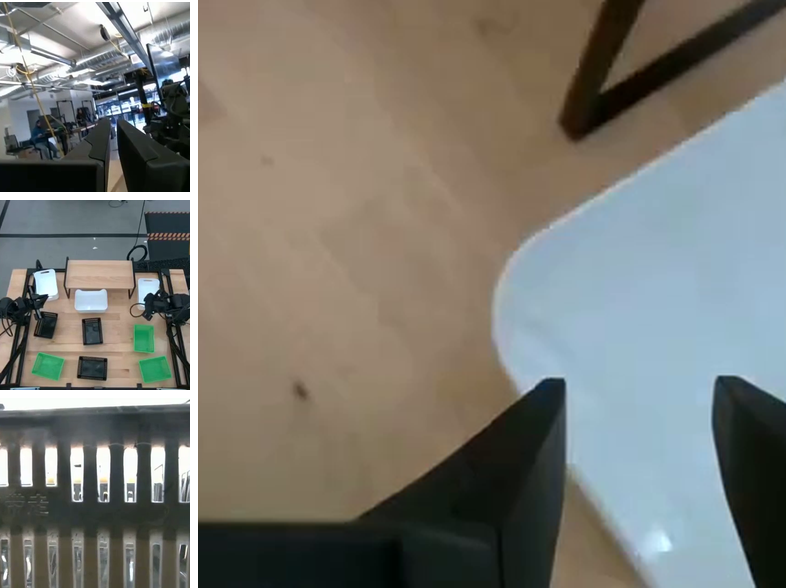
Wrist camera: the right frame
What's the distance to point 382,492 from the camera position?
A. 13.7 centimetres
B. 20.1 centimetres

B

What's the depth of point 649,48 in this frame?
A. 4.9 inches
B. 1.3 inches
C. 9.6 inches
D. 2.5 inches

C

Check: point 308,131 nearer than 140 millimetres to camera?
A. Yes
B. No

B

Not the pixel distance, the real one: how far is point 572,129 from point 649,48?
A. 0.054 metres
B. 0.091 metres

A

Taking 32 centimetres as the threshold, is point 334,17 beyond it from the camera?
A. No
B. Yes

A

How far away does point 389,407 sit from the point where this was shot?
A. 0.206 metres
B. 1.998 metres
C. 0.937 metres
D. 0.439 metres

A

